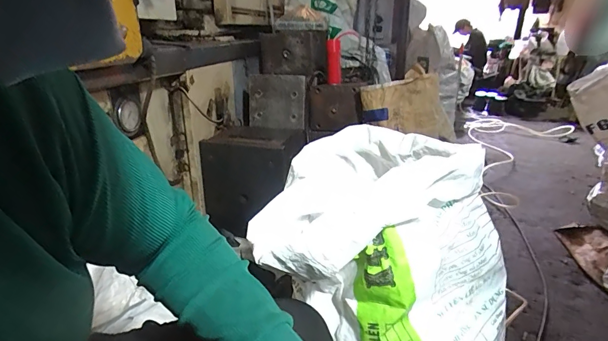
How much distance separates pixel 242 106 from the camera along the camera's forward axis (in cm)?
172.8

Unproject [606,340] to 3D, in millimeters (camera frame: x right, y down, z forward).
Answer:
(871, 490, 1075)

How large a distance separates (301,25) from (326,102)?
69.8 centimetres

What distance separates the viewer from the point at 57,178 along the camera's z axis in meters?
0.209

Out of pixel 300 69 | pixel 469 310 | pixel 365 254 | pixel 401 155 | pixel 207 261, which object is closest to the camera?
pixel 207 261

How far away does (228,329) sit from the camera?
31.0 centimetres

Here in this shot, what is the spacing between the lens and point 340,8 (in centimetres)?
254.7

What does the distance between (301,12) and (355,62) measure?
1.484 ft

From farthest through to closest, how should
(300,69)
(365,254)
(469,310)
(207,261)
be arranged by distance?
(300,69)
(469,310)
(365,254)
(207,261)

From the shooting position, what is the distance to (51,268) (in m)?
0.211

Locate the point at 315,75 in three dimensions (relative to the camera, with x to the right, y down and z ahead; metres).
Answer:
(0.056, -0.453, 1.785)

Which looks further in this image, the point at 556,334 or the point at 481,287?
the point at 556,334

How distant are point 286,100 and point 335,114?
0.240 meters

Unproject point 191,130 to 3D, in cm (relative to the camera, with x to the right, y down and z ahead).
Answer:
(-43.7, -15.7, 145.2)

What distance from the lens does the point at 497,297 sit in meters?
0.619

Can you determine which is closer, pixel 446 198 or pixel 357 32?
pixel 446 198

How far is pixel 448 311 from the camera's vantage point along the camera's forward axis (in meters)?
0.562

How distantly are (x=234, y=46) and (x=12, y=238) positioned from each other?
72.96 inches

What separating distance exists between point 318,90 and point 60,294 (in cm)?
163.4

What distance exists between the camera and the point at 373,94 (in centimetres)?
151.6

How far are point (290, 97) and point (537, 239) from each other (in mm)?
1195

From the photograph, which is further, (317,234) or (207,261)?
(317,234)

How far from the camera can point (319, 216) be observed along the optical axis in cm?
71.3
